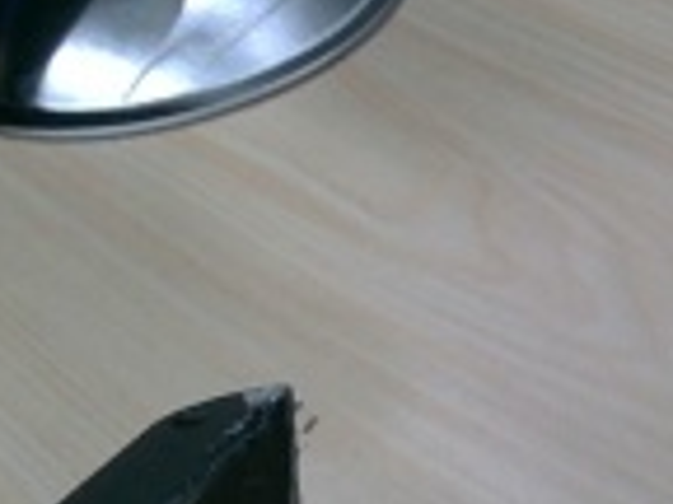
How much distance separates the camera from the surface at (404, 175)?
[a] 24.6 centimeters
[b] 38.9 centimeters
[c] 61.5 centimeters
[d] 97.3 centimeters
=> [a] 24.6 centimeters
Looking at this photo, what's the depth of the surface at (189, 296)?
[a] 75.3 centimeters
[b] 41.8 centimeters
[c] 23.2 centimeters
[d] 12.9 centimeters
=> [c] 23.2 centimeters
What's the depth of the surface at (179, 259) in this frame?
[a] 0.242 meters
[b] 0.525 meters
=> [a] 0.242 meters
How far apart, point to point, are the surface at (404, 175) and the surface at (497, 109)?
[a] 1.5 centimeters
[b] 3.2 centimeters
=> [b] 3.2 centimeters
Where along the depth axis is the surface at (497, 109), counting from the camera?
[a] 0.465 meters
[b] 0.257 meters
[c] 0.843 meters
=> [b] 0.257 meters
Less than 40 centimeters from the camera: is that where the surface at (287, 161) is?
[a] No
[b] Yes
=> [b] Yes
